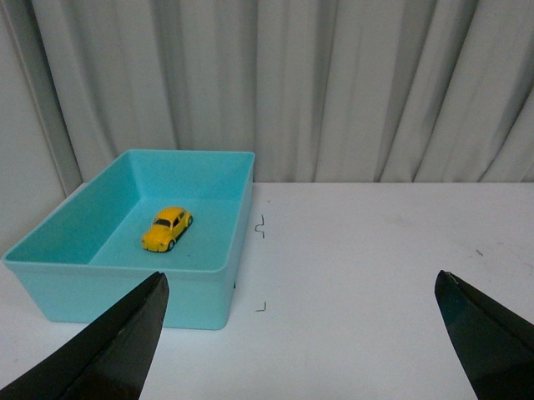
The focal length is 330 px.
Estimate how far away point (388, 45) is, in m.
0.526
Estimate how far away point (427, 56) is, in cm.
53.9
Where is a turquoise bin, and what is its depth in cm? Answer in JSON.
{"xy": [84, 257], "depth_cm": 47.1}
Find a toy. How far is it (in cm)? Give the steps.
Pixel: (171, 221)
Endpoints: (149, 250), (182, 208)
Apparent size = √((182 − 149)² + (250 − 208)²) = 53 px
Actual size ≈ 8.1 cm
Depth = focal length × actual size / apparent size = 330 × 8.1 / 53 = 50.4 cm
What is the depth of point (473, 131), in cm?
60.4
